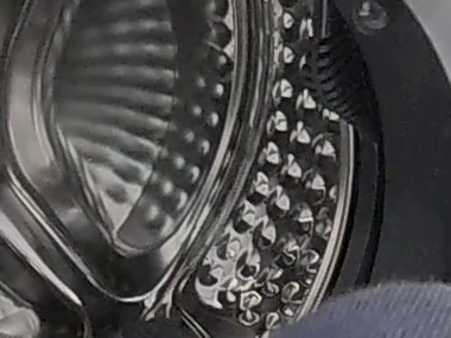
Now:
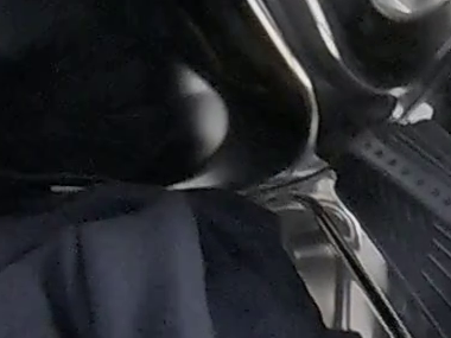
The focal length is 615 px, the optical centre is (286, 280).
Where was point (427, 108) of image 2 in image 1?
[164, 302]
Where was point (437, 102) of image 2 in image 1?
[169, 298]
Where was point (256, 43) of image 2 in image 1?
[44, 283]
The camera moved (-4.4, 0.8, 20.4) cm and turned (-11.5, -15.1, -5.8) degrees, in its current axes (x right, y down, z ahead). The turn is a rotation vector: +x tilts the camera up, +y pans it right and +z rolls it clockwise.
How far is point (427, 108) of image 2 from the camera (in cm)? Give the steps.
Match in image 1: (164, 302)
Lens distortion: too large to triangulate
Estimated depth ~ 33.5 cm
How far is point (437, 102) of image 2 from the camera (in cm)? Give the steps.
Match in image 1: (169, 298)
Lens distortion: too large to triangulate
Estimated depth ~ 33.7 cm
